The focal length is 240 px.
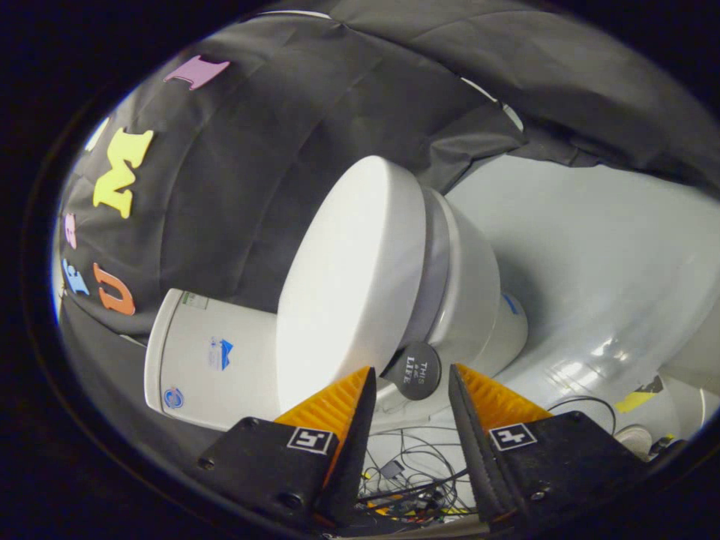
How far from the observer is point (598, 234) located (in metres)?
0.337

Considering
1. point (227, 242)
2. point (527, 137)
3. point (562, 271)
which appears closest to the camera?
point (562, 271)

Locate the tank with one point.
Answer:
[204, 360]

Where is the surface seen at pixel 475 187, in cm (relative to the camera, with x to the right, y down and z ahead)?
(40.1, -34.9, 75.7)

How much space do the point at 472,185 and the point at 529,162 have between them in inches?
9.73

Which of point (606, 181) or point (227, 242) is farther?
point (227, 242)

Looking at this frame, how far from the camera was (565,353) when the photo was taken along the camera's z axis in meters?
0.329

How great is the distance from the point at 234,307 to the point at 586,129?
1.132 m

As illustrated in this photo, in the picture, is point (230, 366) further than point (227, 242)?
No

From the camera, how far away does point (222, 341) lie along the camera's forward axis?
0.489 metres

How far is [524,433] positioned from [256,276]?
116.2cm

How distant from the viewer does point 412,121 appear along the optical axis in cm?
70.3

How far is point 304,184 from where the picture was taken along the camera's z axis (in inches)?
33.09

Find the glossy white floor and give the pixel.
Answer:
[601, 285]

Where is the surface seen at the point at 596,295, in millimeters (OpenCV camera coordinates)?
(475, 62, 311)

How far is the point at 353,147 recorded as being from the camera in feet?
2.516

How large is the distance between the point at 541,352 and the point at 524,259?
0.903ft

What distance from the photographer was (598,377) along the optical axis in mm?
236

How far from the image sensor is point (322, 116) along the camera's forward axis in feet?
2.174
